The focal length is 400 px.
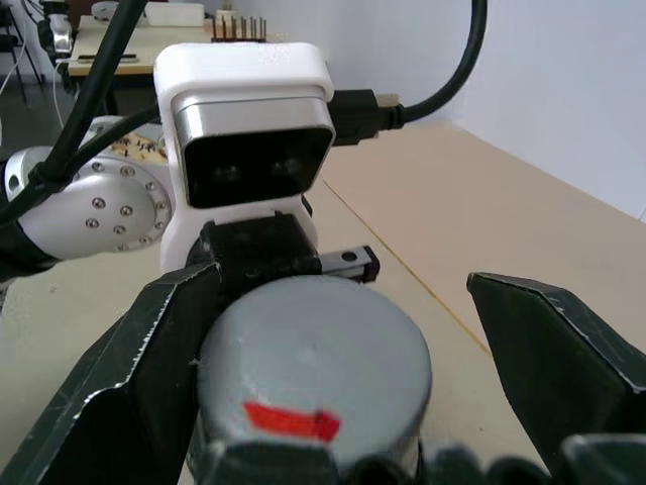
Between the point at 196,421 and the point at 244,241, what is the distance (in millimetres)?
67

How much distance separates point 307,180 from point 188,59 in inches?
1.98

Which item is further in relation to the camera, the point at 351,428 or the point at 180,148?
the point at 180,148

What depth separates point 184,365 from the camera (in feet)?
0.234

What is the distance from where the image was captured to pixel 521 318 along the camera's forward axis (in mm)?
79

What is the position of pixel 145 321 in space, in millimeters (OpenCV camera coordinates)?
(-28, 13, 65)

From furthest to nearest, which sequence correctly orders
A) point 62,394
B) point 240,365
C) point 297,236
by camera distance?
point 297,236 > point 240,365 > point 62,394

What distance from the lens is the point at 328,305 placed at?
9.0 centimetres

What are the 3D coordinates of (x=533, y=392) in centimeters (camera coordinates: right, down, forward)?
(4.0, 2.8, 7.4)

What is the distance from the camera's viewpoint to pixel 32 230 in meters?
0.188

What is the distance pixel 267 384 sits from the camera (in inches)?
2.91

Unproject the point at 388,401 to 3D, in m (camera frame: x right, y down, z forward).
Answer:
(0.013, 0.029, 0.073)

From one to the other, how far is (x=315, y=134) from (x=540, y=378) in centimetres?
7.7

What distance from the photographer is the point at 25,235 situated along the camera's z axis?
0.623 feet

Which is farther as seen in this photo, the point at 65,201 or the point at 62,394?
the point at 65,201

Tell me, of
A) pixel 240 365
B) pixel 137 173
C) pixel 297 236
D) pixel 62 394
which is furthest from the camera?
pixel 137 173

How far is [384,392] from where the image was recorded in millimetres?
74

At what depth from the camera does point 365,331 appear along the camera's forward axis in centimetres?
8.5

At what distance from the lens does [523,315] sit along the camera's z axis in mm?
78

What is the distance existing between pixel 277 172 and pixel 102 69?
2.10 inches

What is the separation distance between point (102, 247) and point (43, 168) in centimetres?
8.1

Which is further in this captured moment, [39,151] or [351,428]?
[39,151]
